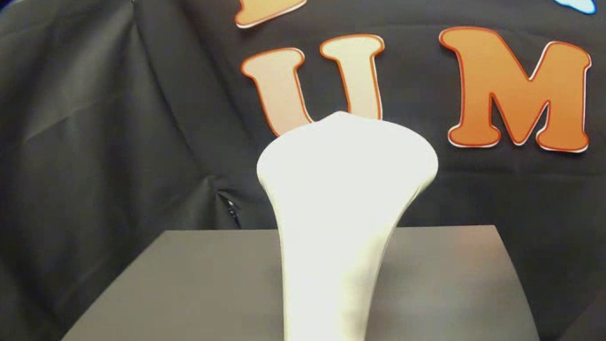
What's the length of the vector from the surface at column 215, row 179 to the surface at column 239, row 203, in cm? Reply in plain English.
Straight-line distance, the surface at column 215, row 179 to the surface at column 239, row 203: 12 cm.
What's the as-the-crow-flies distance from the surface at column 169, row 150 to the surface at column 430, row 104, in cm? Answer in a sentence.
Measured in 3D, the distance from the surface at column 169, row 150 to the surface at column 430, row 104 is 67 cm.
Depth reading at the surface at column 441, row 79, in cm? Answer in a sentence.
Relative to the camera, the surface at column 441, row 79 sits at a depth of 52 cm.
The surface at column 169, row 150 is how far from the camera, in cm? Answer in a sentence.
The range from the camera to the surface at column 169, row 150 is 74 cm.
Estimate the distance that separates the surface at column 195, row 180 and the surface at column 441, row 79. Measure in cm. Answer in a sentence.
The straight-line distance between the surface at column 195, row 180 and the surface at column 441, row 79 is 71 cm.
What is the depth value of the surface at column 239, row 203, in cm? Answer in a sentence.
In camera coordinates, the surface at column 239, row 203 has a depth of 90 cm.
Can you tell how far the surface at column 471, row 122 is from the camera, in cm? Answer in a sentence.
The surface at column 471, row 122 lies at roughly 53 cm from the camera.
